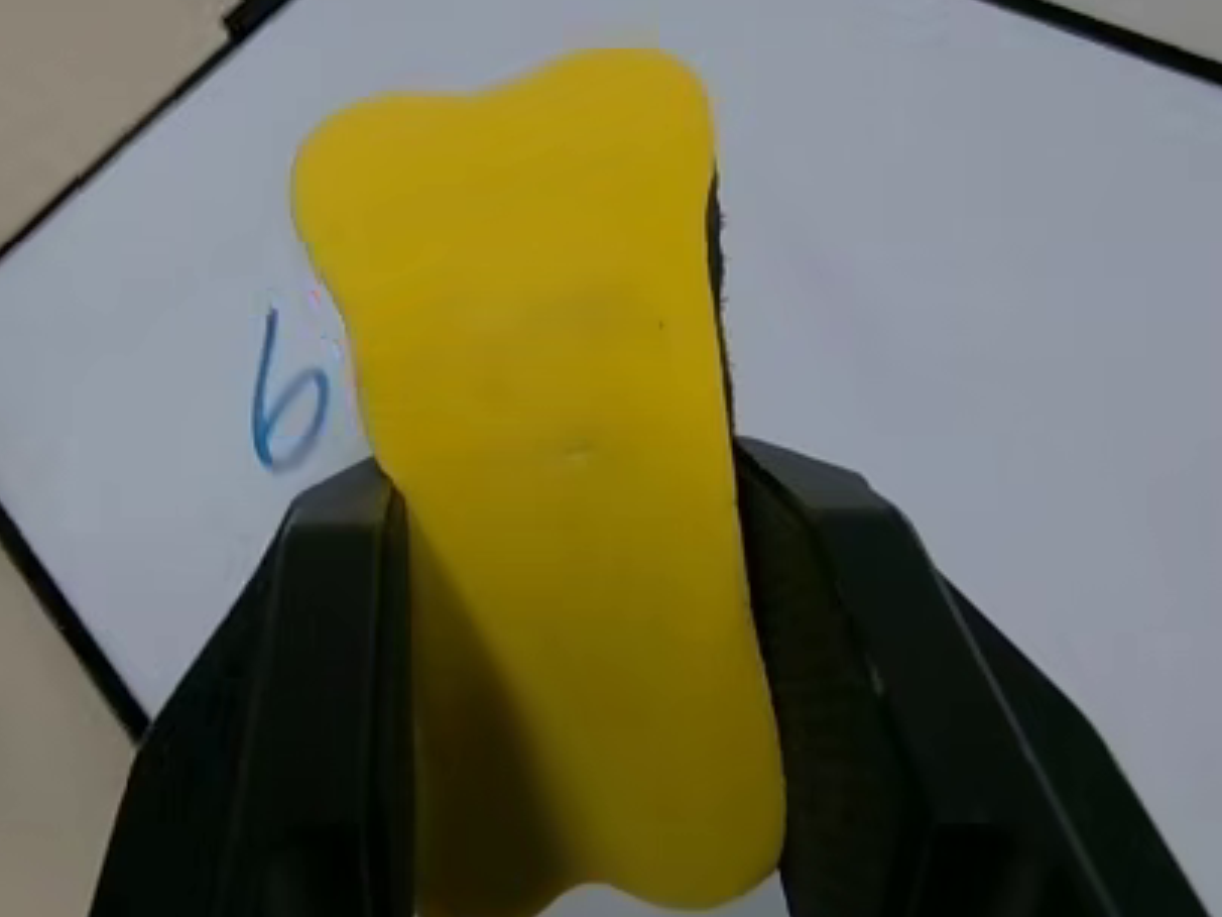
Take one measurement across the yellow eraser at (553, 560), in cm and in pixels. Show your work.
True span ≈ 6.2 cm
Edges: (493, 88), (594, 881)
Span in pixels = √((594 − 493)² + (881 − 88)²) = 799 px
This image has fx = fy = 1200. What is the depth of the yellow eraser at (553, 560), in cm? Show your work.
Depth = focal length × true span ÷ span in pixels = 1200 × 6.2 ÷ 799 = 9.3 cm
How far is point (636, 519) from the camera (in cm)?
8.3
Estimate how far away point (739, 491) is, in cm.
9.1
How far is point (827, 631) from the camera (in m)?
0.075
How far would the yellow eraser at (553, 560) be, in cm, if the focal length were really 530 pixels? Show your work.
Depth = focal length × true span ÷ span in pixels = 530 × 6.2 ÷ 799 = 4.1 cm
